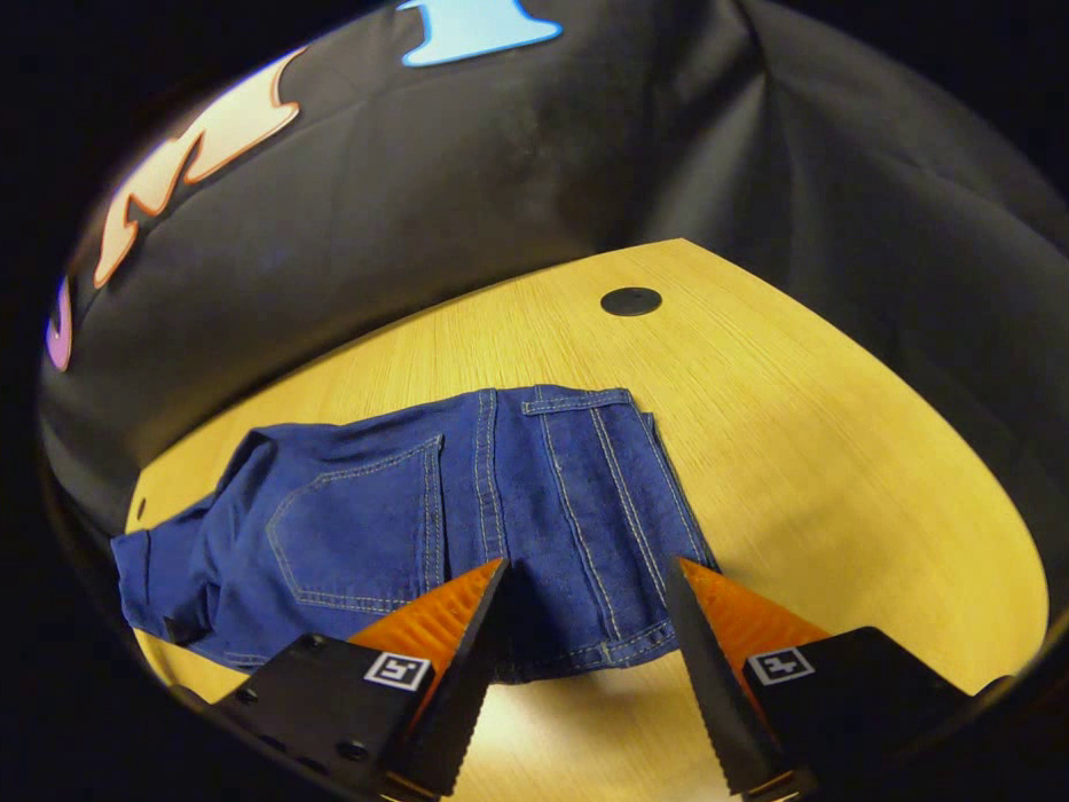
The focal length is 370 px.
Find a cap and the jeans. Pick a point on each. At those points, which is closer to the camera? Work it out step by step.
Cap: pixel (630, 300), depth ≈ 34.5 cm
Jeans: pixel (541, 504), depth ≈ 18.6 cm
Comparison: 18.6 < 34.5
Answer: jeans
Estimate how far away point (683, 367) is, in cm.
27.0
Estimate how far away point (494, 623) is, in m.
0.114
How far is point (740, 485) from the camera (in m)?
0.195
